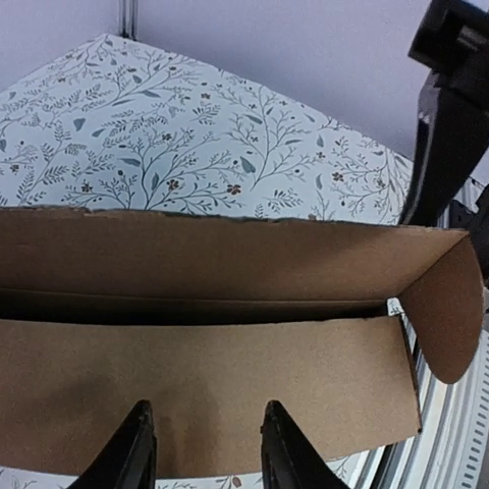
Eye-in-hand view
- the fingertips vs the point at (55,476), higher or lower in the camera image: Higher.
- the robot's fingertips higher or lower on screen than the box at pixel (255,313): Lower.
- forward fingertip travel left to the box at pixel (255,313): 6 centimeters.
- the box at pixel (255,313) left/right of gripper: Right.
